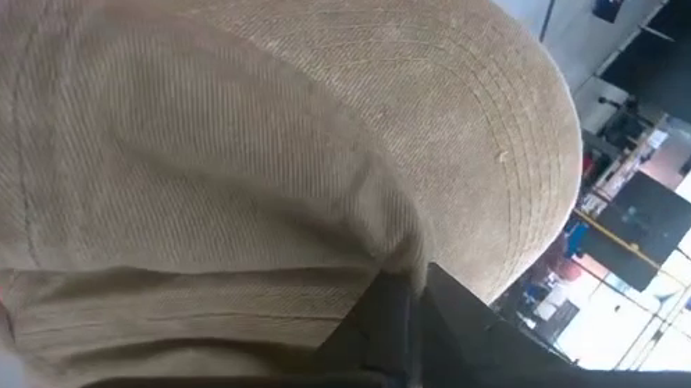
Find the distance between the surface at (79, 164) and the camera. Around 10.4cm
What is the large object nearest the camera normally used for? Wearing on the head
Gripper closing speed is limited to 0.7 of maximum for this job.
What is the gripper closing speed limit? 0.7 of maximum
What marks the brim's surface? Curved rows of stitching run along it.
Say the depth of the hat at (257, 163). Around 10.2cm
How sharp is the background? The background is blurry, with some bright, washed-out areas.
